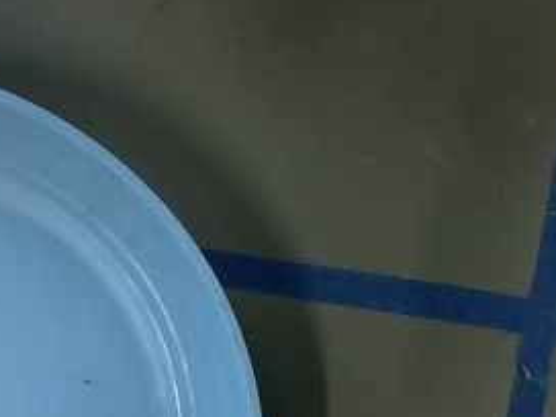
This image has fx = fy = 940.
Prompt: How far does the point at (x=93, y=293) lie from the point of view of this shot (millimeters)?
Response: The point at (x=93, y=293) sits about 249 millimeters away.

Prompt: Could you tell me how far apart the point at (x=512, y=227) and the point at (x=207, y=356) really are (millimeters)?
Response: Estimated: 89 millimeters.

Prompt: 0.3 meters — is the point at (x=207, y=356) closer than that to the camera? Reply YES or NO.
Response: YES

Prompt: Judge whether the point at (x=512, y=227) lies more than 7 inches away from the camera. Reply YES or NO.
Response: YES

